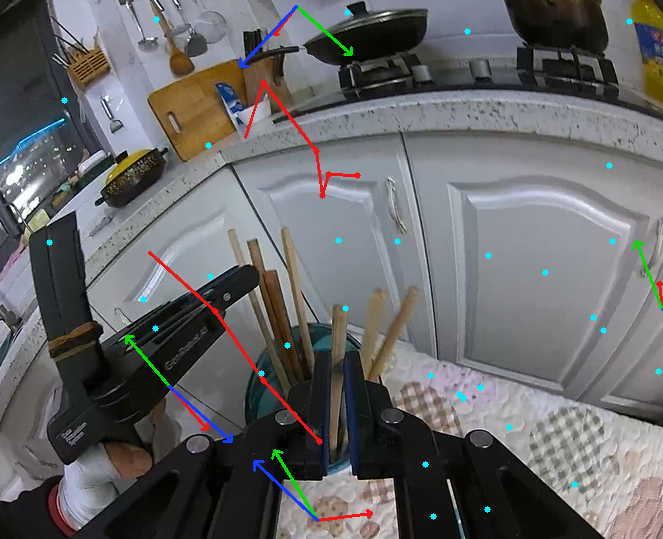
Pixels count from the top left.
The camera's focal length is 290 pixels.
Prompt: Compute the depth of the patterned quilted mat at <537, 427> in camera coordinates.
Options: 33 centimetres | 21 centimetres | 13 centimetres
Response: 21 centimetres

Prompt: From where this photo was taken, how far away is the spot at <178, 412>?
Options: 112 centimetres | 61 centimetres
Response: 61 centimetres

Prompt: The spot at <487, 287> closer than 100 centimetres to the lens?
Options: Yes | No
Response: Yes

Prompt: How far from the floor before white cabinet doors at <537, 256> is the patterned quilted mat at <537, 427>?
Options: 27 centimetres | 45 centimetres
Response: 27 centimetres

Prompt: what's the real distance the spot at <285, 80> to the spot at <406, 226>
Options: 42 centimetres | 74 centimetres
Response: 74 centimetres

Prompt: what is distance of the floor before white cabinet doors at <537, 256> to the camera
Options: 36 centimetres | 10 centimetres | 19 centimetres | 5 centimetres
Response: 36 centimetres

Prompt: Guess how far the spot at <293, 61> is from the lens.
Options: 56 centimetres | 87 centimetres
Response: 87 centimetres

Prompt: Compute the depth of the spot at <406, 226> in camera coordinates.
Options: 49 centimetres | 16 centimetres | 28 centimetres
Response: 49 centimetres

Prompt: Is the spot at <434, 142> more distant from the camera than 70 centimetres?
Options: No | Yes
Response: No

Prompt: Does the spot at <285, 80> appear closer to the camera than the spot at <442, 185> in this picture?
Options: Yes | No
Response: No

